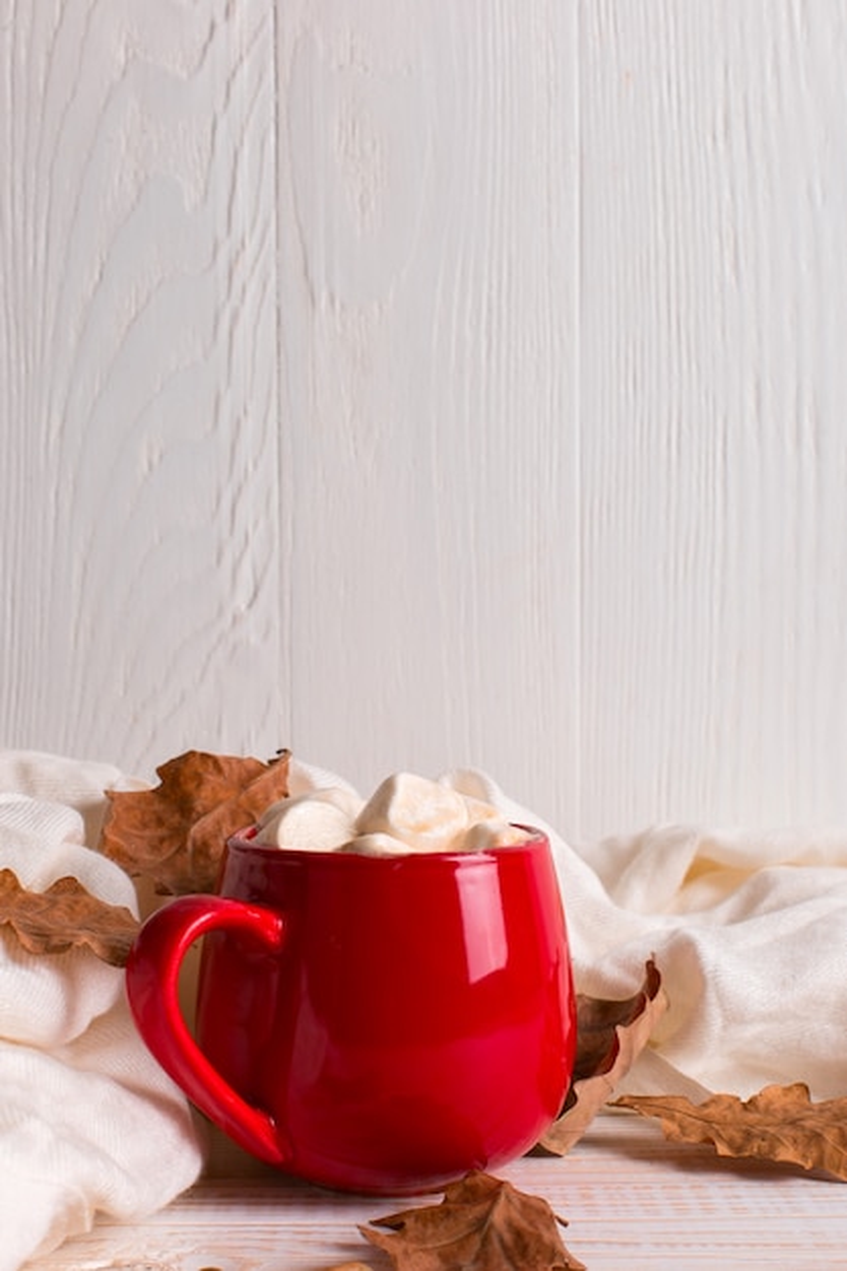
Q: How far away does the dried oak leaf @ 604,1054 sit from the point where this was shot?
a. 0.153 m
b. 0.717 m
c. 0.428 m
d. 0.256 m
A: b.
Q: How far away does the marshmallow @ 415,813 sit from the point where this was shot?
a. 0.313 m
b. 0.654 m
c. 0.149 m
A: b.
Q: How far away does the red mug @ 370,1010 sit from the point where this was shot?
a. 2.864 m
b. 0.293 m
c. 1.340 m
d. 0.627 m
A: d.
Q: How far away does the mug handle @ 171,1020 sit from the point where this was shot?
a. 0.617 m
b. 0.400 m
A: a.
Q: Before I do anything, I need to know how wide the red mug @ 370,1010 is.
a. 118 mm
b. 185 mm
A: a.
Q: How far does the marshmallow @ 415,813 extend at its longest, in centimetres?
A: 2.9 cm.
